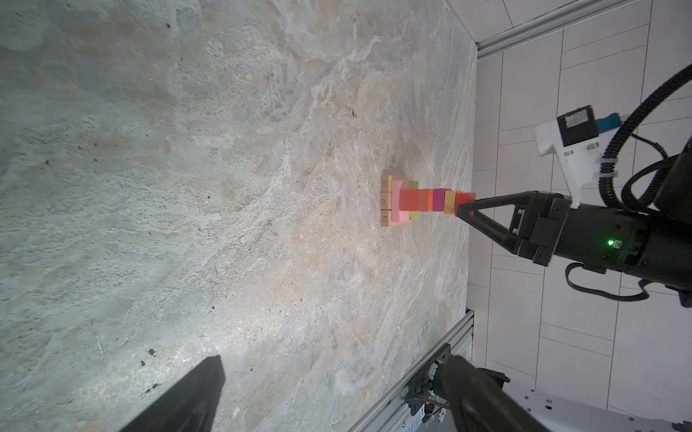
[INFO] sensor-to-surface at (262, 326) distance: 0.25 m
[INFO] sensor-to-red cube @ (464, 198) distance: 0.35 m
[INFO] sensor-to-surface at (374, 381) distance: 0.40 m
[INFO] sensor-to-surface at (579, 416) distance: 0.38 m
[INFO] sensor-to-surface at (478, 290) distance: 0.76 m
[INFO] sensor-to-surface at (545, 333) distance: 0.67 m
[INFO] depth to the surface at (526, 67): 0.64 m
